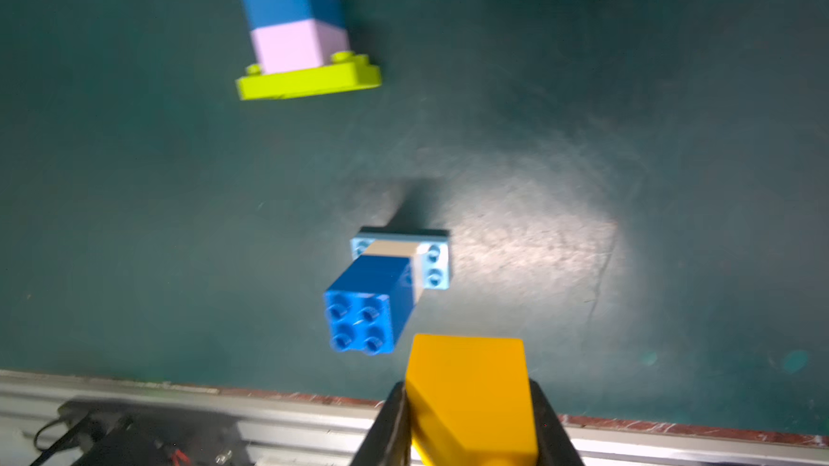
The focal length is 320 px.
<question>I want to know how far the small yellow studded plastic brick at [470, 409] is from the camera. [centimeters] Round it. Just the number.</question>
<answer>8</answer>
